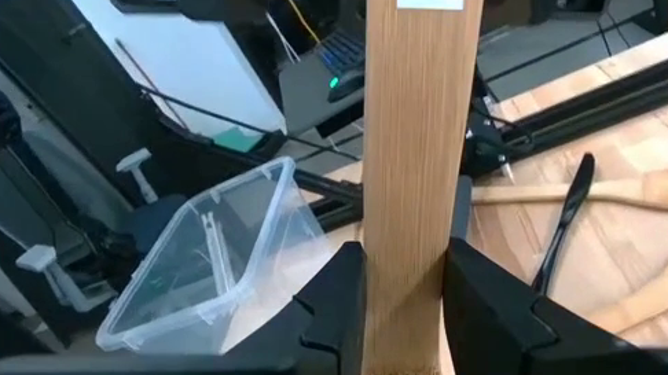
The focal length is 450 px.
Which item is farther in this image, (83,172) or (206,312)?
(83,172)

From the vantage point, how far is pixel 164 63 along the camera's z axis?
3.85 m

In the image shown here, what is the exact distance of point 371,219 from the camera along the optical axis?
9.3 centimetres

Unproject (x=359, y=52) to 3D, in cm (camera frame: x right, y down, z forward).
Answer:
(6.6, -34.1, 111.7)

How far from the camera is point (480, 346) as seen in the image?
0.07 metres

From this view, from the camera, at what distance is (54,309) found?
2738mm

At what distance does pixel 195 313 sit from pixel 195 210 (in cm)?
27.6

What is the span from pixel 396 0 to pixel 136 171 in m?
2.64

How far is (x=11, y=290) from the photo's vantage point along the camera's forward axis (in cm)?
267.3

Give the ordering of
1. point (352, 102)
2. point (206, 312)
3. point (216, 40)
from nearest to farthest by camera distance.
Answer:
1. point (206, 312)
2. point (352, 102)
3. point (216, 40)

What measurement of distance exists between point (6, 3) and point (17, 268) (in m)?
1.51

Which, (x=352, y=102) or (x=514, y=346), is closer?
(x=514, y=346)

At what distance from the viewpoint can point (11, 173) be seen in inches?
28.31

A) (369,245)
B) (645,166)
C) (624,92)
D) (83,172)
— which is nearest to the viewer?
(369,245)

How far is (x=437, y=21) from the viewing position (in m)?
0.08

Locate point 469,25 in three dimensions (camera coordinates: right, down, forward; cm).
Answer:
(2.4, -2.8, 7.6)

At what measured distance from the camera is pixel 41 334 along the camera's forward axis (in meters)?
2.75

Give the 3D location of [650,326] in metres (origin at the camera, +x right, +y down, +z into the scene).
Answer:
(0.249, 0.109, 0.332)

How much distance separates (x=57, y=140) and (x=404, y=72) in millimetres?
2970

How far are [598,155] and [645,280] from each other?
0.653ft

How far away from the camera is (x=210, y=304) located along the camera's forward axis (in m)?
0.40

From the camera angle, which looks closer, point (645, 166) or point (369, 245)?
point (369, 245)

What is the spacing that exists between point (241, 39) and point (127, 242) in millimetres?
3325
